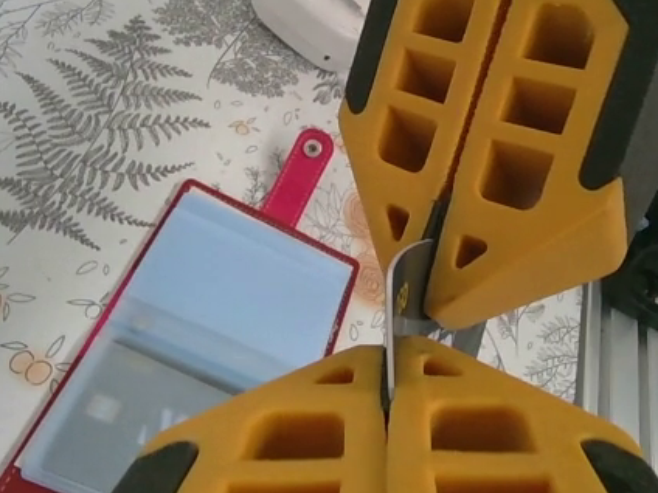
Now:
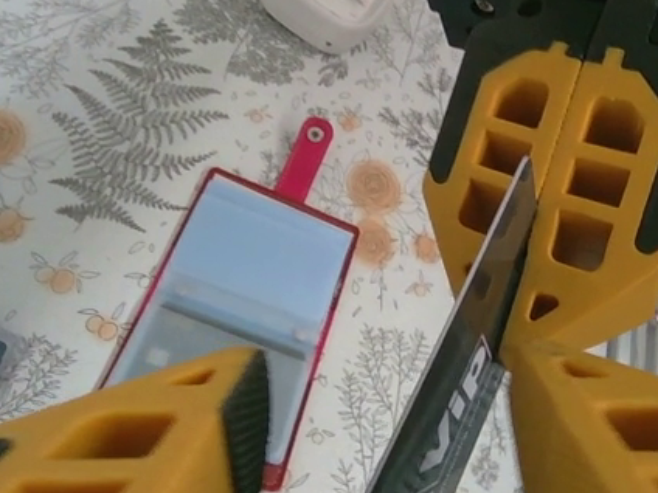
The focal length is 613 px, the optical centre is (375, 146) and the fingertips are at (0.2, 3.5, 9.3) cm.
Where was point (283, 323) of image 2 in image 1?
[264, 369]
